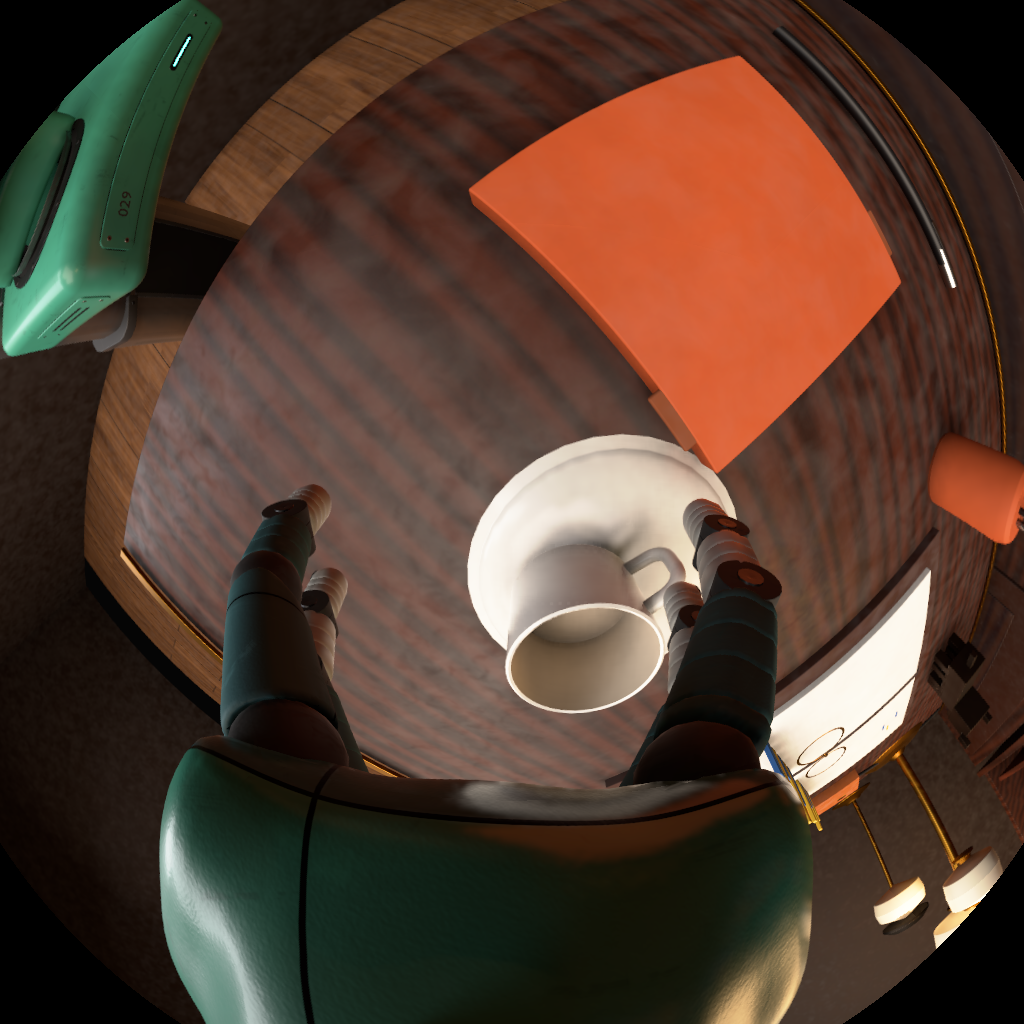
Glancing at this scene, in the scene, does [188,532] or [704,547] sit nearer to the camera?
[704,547]

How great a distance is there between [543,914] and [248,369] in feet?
1.176

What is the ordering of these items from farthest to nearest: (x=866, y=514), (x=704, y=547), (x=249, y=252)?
(x=866, y=514) → (x=249, y=252) → (x=704, y=547)

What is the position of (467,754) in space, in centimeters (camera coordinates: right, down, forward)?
(-6.4, 34.6, 44.4)

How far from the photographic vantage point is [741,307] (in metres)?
0.198

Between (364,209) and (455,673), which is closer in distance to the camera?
(364,209)

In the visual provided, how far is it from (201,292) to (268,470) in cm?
36.3

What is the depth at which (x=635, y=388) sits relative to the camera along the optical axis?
0.830ft

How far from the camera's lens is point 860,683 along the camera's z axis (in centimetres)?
38.6

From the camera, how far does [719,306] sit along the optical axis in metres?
0.199

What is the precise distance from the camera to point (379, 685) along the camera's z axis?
0.385 m

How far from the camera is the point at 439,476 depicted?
28.3 cm

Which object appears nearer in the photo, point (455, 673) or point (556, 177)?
point (556, 177)

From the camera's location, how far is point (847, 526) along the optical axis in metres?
0.296

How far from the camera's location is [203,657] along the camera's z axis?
1533 millimetres

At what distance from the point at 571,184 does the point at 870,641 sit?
0.672 m

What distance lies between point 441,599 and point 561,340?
0.243 m

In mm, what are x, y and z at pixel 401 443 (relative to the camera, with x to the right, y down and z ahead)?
(-85, -53, 272)

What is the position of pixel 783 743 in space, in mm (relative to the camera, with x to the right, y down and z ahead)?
(484, 413, 436)

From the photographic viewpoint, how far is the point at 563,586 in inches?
9.07

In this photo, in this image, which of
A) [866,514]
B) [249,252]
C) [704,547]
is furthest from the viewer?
[866,514]

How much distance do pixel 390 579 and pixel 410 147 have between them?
0.374 metres

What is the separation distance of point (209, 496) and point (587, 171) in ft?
1.438
